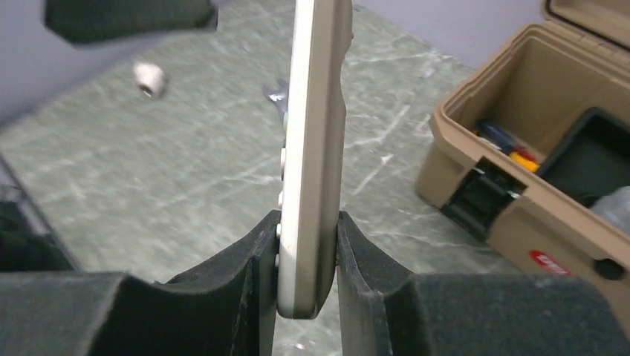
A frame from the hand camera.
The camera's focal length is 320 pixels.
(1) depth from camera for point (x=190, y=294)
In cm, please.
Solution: 4.5 centimetres, roughly.
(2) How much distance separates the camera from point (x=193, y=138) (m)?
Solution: I'd estimate 0.531 metres.
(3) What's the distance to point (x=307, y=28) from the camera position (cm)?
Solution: The depth is 11.0 centimetres.
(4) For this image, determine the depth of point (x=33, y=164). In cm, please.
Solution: That's 50.3 centimetres.
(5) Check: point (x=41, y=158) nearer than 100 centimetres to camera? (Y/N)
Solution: Y
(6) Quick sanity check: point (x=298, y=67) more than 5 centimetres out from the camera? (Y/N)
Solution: Y
